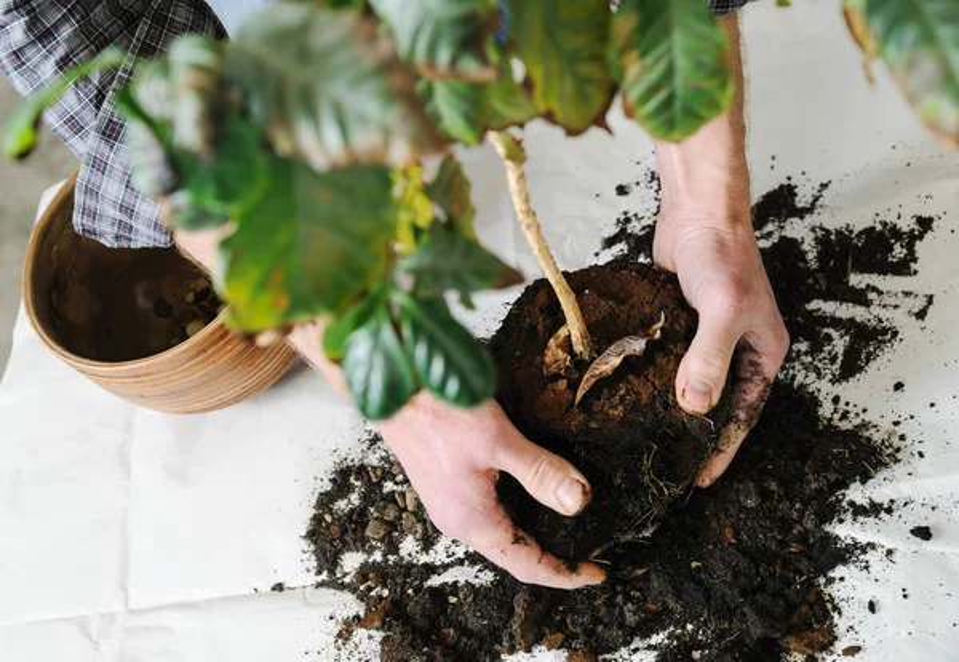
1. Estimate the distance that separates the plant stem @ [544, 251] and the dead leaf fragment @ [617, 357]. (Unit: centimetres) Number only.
7.5
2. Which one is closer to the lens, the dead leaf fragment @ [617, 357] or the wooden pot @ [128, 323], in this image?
dead leaf fragment
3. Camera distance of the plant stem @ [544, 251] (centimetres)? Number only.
58.9
